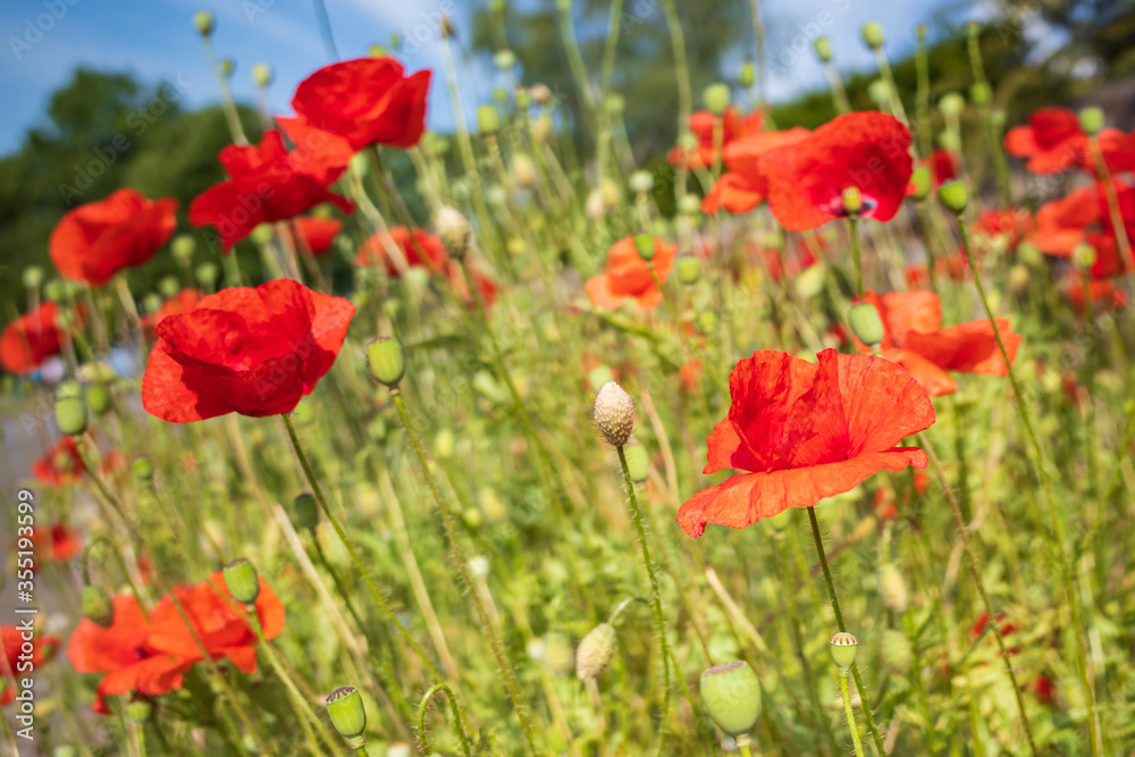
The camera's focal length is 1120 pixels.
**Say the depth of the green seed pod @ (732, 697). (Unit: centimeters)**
approximately 24 cm

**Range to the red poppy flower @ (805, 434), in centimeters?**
approximately 26 cm

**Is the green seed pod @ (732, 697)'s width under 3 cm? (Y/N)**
Y

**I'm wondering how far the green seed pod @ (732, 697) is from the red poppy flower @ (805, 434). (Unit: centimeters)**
approximately 6 cm

